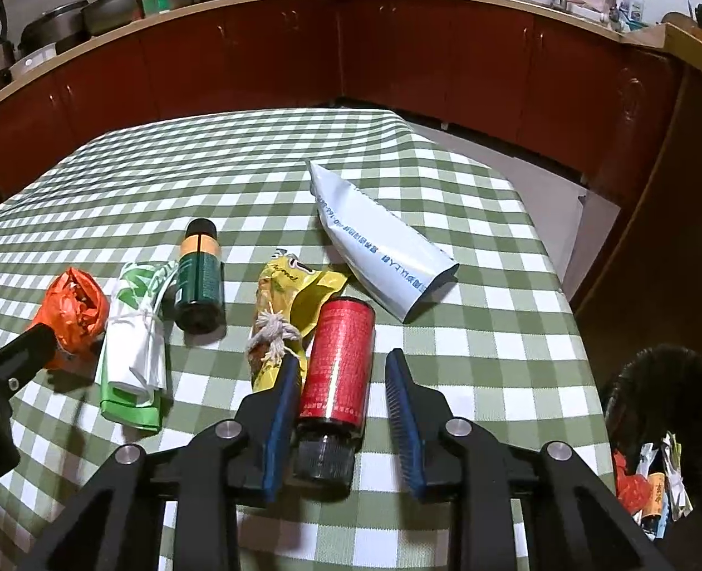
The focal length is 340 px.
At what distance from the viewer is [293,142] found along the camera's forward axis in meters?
0.321

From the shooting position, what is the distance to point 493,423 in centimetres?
11.8

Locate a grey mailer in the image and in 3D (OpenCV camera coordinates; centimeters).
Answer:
[376, 245], at (1.2, -1.8, 15.7)

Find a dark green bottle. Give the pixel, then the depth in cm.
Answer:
(198, 276), 15.2 cm

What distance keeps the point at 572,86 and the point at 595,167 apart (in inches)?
15.21

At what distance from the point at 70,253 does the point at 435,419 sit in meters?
0.282

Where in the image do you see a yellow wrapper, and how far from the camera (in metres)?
(281, 307), 0.138 metres

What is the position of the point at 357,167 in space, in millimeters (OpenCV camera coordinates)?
(5, -89, 249)

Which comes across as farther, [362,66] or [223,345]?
[362,66]

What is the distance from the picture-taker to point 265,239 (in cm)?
20.0

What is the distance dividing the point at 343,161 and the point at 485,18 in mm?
1415

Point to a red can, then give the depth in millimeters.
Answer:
(340, 368), 116 millimeters

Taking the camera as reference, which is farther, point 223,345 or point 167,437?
point 223,345

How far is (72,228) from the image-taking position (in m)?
0.229

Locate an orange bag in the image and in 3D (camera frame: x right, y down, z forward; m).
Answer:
[73,310], at (-0.132, 0.012, 0.122)

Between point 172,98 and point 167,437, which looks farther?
point 172,98

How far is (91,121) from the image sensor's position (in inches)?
32.31

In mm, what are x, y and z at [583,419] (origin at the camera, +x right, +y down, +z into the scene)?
(101, 58, 114)

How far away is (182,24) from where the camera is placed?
888mm

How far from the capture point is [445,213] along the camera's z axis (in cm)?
20.4

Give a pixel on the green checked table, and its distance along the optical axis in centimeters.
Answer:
(476, 329), 14.6 centimeters

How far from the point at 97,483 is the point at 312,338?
0.336 ft

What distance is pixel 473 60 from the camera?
4.008 ft
